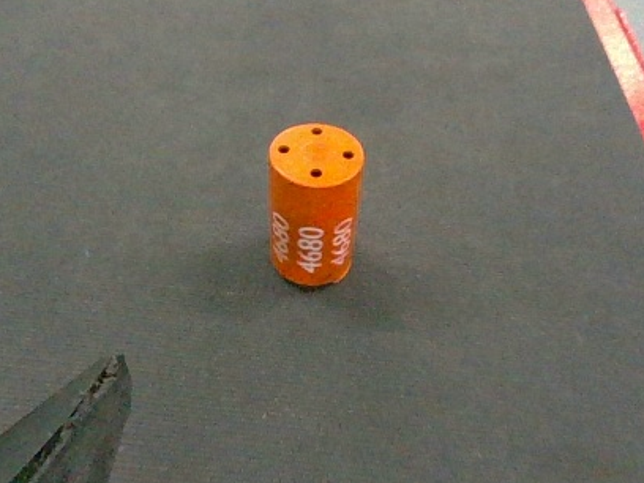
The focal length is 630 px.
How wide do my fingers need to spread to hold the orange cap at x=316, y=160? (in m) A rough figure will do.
approximately 0.04 metres

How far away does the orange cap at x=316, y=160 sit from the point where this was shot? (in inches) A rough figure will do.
approximately 12 inches

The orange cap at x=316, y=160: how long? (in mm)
approximately 85 millimetres

